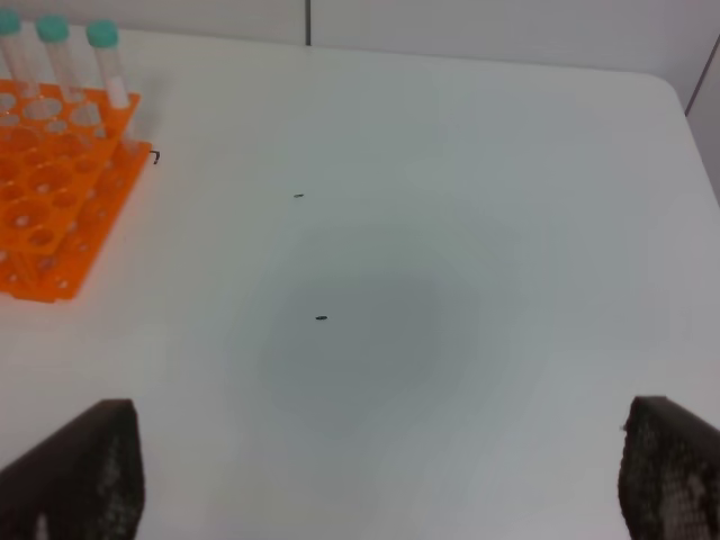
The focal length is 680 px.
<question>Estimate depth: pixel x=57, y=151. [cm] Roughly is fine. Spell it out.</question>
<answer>forty-nine centimetres</answer>
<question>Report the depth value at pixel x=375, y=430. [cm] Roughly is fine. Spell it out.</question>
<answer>forty-two centimetres</answer>
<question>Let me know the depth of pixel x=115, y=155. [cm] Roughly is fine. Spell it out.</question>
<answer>fifty-three centimetres</answer>
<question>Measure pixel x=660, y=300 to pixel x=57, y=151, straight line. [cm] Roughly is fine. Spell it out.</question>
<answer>forty-four centimetres</answer>
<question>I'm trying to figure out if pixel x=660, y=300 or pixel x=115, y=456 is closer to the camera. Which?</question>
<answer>pixel x=115, y=456</answer>
